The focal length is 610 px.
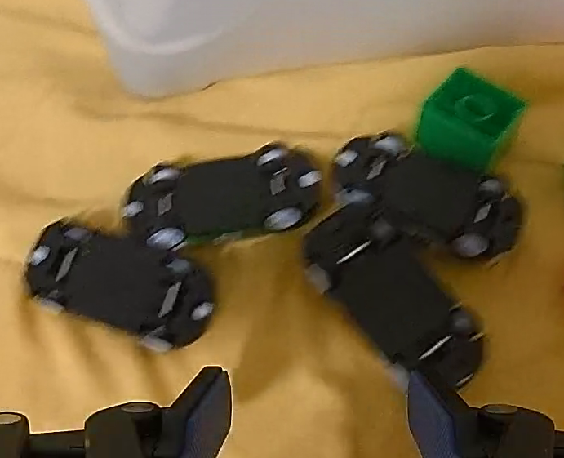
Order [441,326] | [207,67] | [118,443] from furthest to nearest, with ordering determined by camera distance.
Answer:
[207,67] → [441,326] → [118,443]

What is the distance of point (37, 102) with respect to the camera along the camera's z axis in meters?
0.243

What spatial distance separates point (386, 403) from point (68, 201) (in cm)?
13.3

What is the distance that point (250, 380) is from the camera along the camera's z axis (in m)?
0.178

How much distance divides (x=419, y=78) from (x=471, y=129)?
0.132 feet

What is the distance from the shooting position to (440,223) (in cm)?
18.7

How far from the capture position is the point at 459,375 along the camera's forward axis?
0.552 feet

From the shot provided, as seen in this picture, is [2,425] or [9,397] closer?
[2,425]

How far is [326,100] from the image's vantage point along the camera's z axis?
0.234 m

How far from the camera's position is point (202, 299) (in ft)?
0.611

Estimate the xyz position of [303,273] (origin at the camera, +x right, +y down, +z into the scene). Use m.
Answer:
(0.007, 0.014, 0.195)

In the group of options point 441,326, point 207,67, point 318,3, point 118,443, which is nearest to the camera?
point 118,443

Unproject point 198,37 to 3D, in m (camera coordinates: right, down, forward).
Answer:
(-0.032, -0.072, 0.220)

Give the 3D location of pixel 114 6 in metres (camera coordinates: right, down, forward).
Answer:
(-0.060, -0.079, 0.202)

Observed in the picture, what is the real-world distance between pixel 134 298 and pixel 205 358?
0.029 metres

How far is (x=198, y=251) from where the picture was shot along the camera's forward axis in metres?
0.202

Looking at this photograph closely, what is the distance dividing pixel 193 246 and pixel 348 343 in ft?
0.201

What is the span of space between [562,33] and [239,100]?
0.147 meters

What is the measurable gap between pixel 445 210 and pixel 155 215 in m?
0.094

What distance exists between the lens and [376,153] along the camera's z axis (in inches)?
7.97

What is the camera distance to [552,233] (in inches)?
7.83

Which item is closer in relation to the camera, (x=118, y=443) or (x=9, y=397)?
(x=118, y=443)
